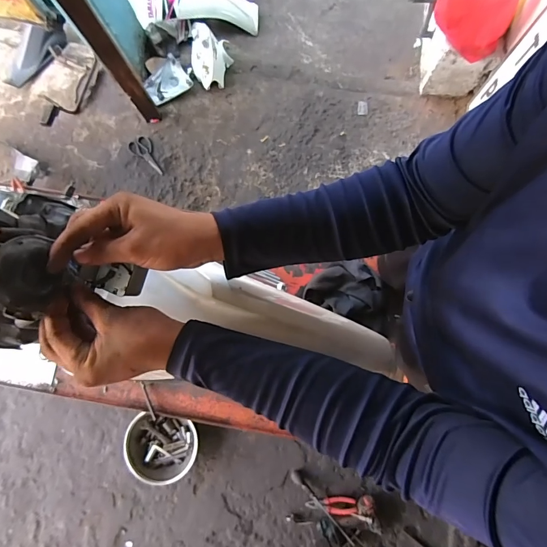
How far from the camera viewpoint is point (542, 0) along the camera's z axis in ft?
3.533

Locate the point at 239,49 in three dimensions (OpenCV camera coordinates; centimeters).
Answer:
(-16.0, -107.5, 161.4)

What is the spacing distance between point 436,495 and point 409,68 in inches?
71.91

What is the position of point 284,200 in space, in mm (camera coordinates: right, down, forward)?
(12, -75, 348)

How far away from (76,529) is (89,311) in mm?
1501

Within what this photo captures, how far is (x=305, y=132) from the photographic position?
155.0 cm

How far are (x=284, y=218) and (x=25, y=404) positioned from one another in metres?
1.661

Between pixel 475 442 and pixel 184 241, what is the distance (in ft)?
0.933

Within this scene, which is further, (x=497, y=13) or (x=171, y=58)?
(x=171, y=58)

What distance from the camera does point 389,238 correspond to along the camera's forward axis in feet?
1.248

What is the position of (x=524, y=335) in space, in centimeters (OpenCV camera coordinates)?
(18.5, 4.5, 24.9)

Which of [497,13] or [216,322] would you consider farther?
[497,13]

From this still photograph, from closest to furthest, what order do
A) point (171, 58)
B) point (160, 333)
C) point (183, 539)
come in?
point (160, 333), point (183, 539), point (171, 58)

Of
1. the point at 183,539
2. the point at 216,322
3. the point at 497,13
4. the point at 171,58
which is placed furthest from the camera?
the point at 171,58

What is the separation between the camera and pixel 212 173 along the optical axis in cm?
154.0

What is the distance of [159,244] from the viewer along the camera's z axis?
30.2cm

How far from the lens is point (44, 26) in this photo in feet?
4.356

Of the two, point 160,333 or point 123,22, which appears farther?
point 123,22

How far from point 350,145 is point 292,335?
134.4cm

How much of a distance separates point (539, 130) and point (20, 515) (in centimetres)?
190.7

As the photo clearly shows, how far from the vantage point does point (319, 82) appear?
158.5 centimetres

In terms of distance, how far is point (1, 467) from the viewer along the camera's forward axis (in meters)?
1.408

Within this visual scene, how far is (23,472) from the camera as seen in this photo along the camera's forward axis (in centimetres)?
140.0
